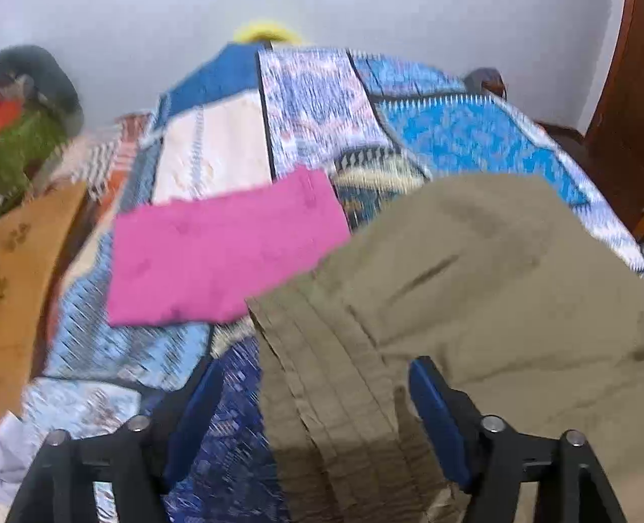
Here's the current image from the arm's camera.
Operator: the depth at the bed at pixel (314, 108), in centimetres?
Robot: I'd say 42.3 cm.
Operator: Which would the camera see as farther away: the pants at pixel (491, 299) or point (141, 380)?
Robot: Point (141, 380) is more distant.
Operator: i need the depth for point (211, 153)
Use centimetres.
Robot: Around 39.6 cm.
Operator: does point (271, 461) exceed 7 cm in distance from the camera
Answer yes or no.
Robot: yes
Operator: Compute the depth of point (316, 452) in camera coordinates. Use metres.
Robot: 0.126 m.
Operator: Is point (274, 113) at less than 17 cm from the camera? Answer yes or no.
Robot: no
